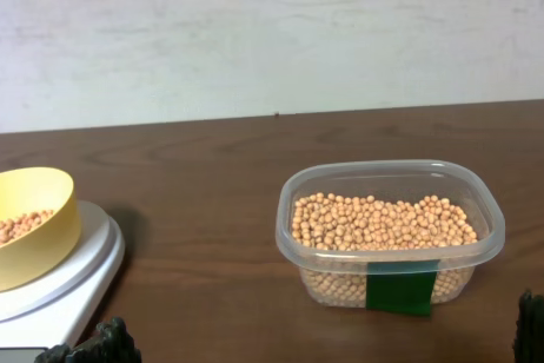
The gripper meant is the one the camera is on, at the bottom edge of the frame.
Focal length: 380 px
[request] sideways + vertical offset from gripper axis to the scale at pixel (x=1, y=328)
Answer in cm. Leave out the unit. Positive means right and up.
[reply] (-22.8, -12.2)
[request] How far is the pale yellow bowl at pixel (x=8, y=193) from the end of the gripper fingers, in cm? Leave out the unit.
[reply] 36.5
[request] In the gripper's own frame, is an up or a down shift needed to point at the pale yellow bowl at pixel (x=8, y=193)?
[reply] down
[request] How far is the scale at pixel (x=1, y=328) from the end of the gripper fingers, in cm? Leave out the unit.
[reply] 29.5
